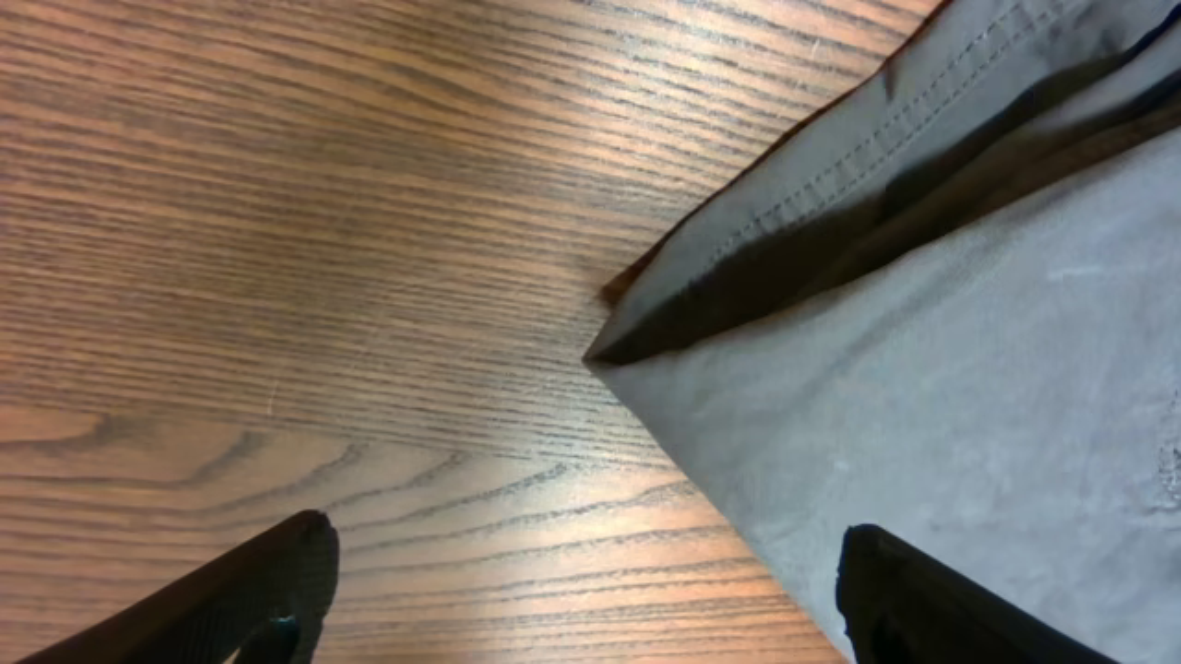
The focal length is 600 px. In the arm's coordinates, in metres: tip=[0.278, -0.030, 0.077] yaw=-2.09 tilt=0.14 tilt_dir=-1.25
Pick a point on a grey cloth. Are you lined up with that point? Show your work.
Grey cloth: pixel (888, 347)
Where the gripper would land: (562, 344)
Gap right in the picture ≈ 0.102 m
Gap up in the picture ≈ -0.004 m
Picture right, in the arm's axes = (cos(yaw), sin(yaw)) = (cos(-2.09), sin(-2.09)) = (-0.496, -0.868)
Picture up, in the arm's axes = (-sin(yaw), cos(yaw)) = (0.868, -0.496)
Move = gap right × picture right + gap up × picture up = 0.102 × (-0.496, -0.868) + (-0.004) × (0.868, -0.496) = (-0.054, -0.087) m
New position = tip + move = (0.278, -0.030) + (-0.054, -0.087) = (0.224, -0.117) m
Distance to move = √((-0.054)² + (-0.087)²) = 0.102 m
Lined up (within 0.02 m)? 0.102 ≥ 0.02, so no
